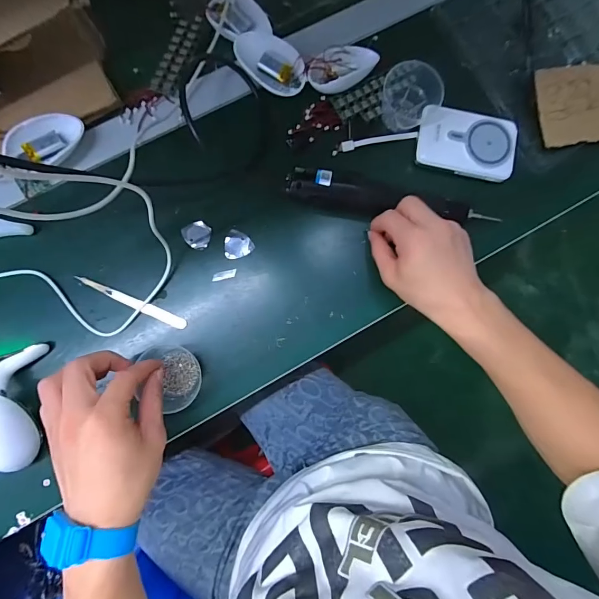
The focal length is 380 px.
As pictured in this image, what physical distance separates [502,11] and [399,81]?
15.9 centimetres

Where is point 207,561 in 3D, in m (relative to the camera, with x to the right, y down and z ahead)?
(-0.124, 0.354, 0.517)

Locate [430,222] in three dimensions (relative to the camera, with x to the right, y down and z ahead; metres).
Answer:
(0.121, -0.071, 0.356)

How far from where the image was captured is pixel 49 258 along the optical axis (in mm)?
407

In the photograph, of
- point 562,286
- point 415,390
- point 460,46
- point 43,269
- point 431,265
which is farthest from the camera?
point 562,286

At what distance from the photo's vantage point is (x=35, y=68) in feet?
1.386

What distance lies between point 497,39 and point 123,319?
543mm

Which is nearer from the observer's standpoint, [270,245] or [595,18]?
[270,245]

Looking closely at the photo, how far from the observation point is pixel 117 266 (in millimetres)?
405

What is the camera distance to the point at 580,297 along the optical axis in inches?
48.91

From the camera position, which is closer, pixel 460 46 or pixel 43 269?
pixel 43 269

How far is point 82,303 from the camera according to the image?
0.407 m

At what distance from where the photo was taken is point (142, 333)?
1.349ft

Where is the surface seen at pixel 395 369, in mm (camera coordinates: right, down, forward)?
(278, 202, 1105)

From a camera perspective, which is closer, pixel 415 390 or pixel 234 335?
pixel 234 335

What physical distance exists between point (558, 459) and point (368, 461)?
202 mm

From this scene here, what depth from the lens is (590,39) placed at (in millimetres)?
484

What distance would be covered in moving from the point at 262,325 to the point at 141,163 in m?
0.217

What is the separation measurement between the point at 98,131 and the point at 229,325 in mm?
259

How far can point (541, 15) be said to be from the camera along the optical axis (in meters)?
0.468

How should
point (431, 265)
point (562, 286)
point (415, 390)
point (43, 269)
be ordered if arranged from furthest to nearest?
point (562, 286) → point (415, 390) → point (43, 269) → point (431, 265)

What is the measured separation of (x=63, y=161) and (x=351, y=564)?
0.468 metres

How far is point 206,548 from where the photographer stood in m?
0.521
